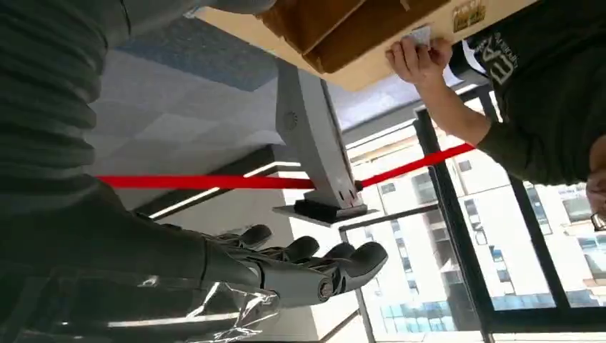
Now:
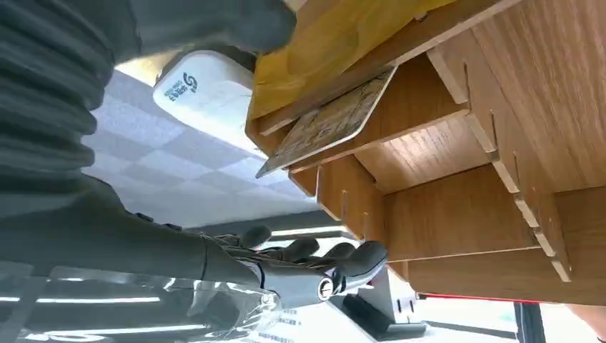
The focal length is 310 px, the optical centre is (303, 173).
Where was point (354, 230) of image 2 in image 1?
[267, 25]
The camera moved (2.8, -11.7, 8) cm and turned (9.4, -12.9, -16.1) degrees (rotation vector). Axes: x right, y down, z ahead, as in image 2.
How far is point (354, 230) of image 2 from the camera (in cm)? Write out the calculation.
Same point in image 1: (267, 25)
Lens distortion: small
Without the rotation = (267, 25) rotated by (-9.4, 12.9, 16.1) degrees = (370, 87)
Disparity in y = 87 - 230 = -143 px
Pixels from centre = 87 - 173 = -86 px
Depth = (focal length · move down - pixels from centre · move ahead) / disparity = (310 · (-11.7) - (-86) · 8) / (-143) = (-3627 - (-688)) / (-143) = -2939 / (-143) = 20.6 cm
